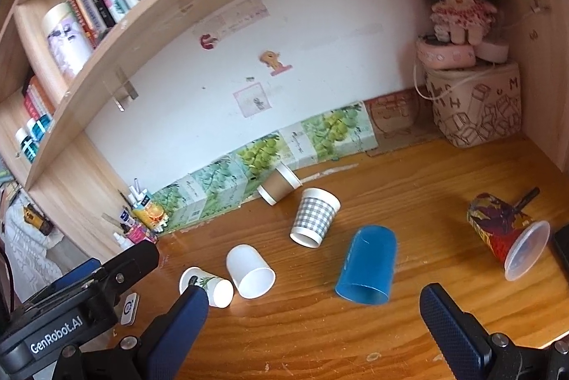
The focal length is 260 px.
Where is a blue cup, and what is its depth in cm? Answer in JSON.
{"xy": [367, 274], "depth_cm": 30.2}
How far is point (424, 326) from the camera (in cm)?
27.4
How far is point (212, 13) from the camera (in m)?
0.37
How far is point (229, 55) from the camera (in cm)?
44.9
